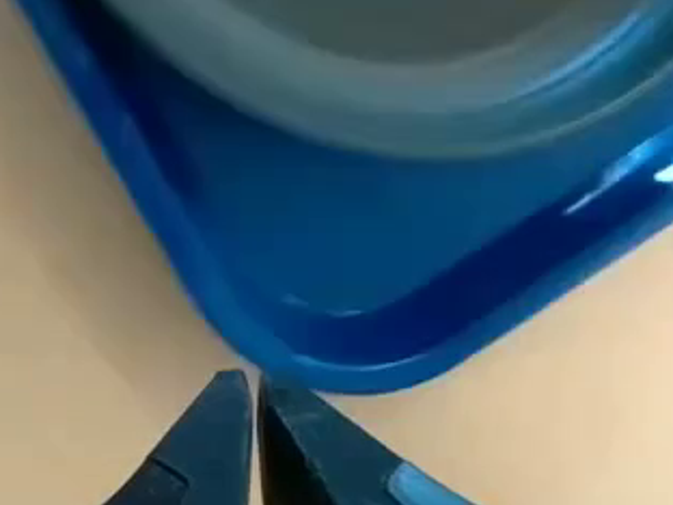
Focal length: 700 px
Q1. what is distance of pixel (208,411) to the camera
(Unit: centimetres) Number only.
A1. 8.6

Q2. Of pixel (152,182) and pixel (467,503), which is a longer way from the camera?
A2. pixel (152,182)

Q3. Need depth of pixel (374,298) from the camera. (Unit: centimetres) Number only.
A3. 24.9

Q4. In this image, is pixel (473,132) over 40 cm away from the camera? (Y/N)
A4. N

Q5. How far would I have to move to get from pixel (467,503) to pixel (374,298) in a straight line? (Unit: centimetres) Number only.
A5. 17.9

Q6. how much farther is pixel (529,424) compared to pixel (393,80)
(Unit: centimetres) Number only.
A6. 7.3

